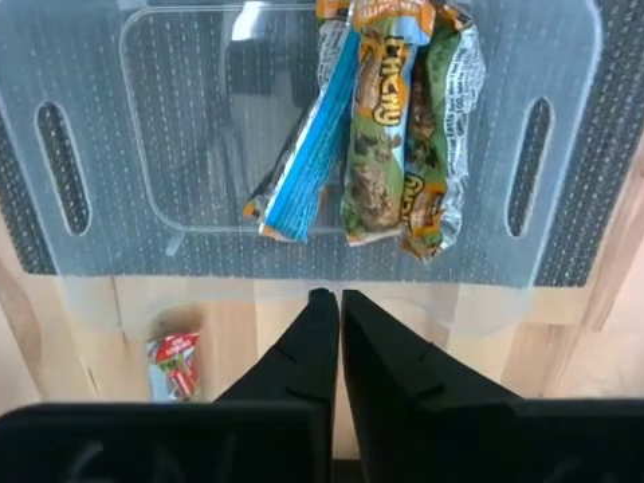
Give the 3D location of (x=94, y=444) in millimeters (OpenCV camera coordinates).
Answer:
(-18, 16, 33)

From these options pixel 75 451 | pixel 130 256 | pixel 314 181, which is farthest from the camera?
pixel 130 256

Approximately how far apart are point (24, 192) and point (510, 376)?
343 mm

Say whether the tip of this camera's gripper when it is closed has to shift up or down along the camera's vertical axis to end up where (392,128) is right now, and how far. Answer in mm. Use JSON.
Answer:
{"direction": "up", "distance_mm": 64}

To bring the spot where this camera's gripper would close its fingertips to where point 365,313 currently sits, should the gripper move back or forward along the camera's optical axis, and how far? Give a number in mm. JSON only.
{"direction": "back", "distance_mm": 19}

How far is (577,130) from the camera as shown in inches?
9.08

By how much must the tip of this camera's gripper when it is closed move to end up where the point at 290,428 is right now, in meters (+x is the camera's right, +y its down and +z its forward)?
(-0.009, -0.004, -0.076)

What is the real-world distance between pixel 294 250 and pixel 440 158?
105 millimetres

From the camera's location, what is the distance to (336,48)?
0.18 metres

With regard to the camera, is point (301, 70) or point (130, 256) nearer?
point (301, 70)

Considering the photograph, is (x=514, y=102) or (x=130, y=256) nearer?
(x=514, y=102)

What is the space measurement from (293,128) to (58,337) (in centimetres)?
22.9

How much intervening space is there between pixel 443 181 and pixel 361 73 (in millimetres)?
69

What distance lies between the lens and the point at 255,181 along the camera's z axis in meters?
0.24

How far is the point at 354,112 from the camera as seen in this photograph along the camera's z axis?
0.599ft

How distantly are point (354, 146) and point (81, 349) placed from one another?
0.25 metres

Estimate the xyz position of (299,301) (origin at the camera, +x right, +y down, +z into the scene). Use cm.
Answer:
(-1.5, 3.9, 28.8)

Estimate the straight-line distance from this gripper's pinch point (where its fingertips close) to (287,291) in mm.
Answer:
177

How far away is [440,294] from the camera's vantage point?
28.4 centimetres

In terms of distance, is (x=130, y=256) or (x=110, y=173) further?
(x=130, y=256)

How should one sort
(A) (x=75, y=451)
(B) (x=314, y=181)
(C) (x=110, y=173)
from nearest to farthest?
(A) (x=75, y=451)
(B) (x=314, y=181)
(C) (x=110, y=173)

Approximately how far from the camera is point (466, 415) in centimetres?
4.8

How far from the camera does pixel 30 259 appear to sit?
27.1cm

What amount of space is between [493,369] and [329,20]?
0.843 feet

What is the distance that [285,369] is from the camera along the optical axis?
6.6cm

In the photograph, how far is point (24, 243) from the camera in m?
0.27

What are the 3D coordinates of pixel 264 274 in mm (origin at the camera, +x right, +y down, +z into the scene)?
(-36, 21, 276)
